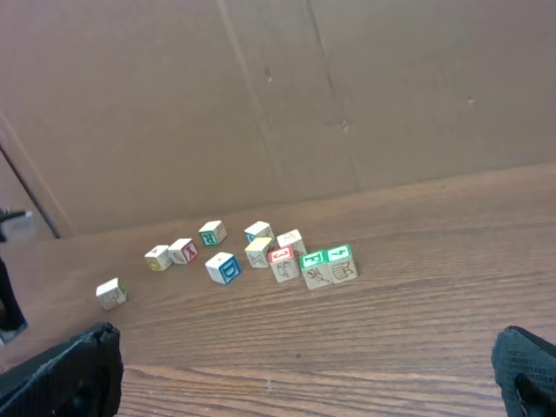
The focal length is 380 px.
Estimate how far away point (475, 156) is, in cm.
57.2
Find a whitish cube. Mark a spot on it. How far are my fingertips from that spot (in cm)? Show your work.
Where the fingertips would meet: at (315, 344), depth ≈ 9.5 cm
Whitish cube: at (222, 266), depth ≈ 50.3 cm
Ahead = object depth - fingertip depth = 50.3 - 9.5 = 40.8 cm
Right of the fingertips ≈ -12.5 cm
Down from the fingertips ≈ 4.6 cm
Distance = sqrt(ahead^2 + right^2 + down^2) = sqrt(40.8^2 + (-12.5)^2 + 4.6^2) = 42.9 cm
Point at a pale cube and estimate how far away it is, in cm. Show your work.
Pixel: (315, 270)
Edges: (312, 254), (320, 286)
Apparent span = sqrt((320 - 312)^2 + (286 - 254)^2) = 33 px
Real span ≈ 3.9 cm
Distance = focal length * real span / apparent span = 380 * 3.9 / 33 = 44.9 cm
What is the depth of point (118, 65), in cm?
68.8
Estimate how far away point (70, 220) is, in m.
0.96
